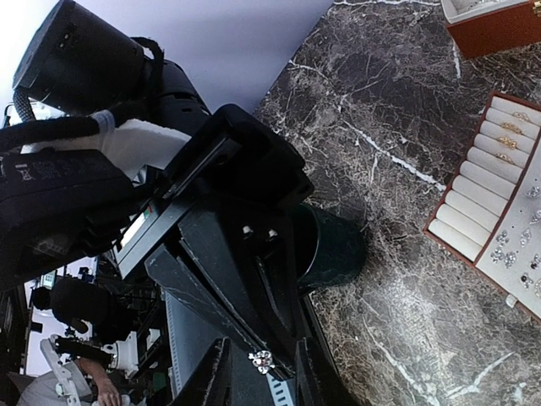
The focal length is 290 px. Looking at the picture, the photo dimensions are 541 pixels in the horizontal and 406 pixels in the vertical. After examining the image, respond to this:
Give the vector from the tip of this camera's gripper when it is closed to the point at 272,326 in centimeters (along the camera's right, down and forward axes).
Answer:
(0.3, -0.5, 1.1)

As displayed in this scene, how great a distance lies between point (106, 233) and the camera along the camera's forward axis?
0.276 ft

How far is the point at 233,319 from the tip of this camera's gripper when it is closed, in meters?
0.020

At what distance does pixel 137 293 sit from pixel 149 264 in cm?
328.1

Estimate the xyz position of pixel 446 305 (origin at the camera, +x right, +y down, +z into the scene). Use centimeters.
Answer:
(16.9, 9.4, 21.8)

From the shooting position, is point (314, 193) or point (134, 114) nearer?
point (134, 114)

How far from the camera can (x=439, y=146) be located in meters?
0.262

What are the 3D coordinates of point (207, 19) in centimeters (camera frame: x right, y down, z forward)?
(-11.2, -37.2, 50.0)

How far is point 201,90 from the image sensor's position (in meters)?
0.606

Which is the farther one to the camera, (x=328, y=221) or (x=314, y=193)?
(x=314, y=193)

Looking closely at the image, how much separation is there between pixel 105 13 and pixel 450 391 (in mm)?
762

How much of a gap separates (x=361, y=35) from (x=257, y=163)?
1.343ft

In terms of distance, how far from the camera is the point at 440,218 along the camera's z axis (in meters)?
0.228

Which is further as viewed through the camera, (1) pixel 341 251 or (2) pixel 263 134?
(1) pixel 341 251

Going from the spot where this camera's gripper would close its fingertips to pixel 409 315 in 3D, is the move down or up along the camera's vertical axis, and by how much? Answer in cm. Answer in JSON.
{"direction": "down", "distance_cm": 5.9}

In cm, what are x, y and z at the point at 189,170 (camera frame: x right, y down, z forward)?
(-3.0, -1.4, 11.6)

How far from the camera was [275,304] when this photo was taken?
0.128m

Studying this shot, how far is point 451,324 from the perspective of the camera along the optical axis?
208mm

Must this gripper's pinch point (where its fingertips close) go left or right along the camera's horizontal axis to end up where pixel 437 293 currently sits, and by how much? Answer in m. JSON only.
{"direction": "right", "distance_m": 0.164}

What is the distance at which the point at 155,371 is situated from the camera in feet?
2.467

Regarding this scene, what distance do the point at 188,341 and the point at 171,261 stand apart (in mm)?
582

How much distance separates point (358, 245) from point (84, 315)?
8.254ft

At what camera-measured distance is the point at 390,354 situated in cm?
24.8

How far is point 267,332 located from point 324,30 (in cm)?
56.0

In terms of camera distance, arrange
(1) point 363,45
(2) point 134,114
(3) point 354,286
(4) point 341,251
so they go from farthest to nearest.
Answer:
(1) point 363,45, (3) point 354,286, (4) point 341,251, (2) point 134,114

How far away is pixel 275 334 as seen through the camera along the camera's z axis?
0.103 metres

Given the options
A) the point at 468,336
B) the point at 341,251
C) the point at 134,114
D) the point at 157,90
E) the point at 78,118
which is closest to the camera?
the point at 78,118
